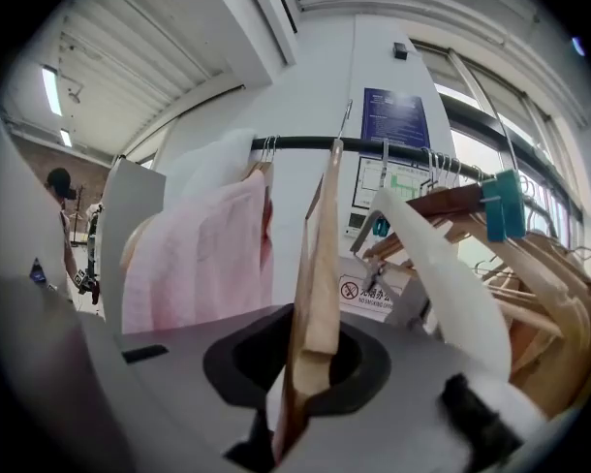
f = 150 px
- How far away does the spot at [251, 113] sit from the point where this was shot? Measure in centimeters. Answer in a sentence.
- In camera coordinates, the spot at [251, 113] has a depth of 75.5 cm.
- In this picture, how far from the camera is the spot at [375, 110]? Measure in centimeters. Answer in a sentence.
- The camera sees the spot at [375, 110] at a depth of 48.5 cm.
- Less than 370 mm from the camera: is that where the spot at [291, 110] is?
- no
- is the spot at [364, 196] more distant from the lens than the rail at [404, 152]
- yes
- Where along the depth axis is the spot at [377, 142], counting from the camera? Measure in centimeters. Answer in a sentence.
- The camera is separated from the spot at [377, 142] by 19.8 cm.
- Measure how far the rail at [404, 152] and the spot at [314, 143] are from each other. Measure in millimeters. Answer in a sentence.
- The real-world distance between the rail at [404, 152] and the spot at [314, 143] is approximately 156 mm.
